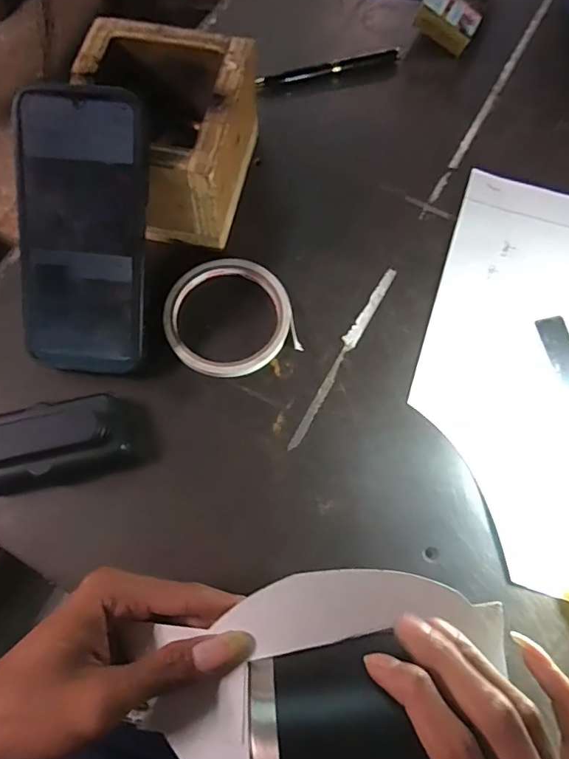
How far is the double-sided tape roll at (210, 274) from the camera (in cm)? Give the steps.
Opposite edges: (162, 318), (293, 318)
True size across the line of sight ≈ 9.6 cm
Size in the image = 293 - 162 = 131 px
Focal length ≈ 480 px
Depth = focal length · true size / size in the image = 480 · 9.6 / 131 = 35.2 cm
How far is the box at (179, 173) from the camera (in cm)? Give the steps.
Opposite edges: (163, 25), (163, 243)
True size across the line of sight ≈ 16.2 cm
Size in the image = 243 - 25 = 218 px
Depth = focal length · true size / size in the image = 480 · 16.2 / 218 = 35.7 cm
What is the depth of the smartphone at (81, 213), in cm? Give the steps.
Opposite edges: (81, 86), (81, 372)
True size across the line of sight ≈ 18.8 cm
Size in the image = 372 - 86 = 286 px
Depth = focal length · true size / size in the image = 480 · 18.8 / 286 = 31.6 cm
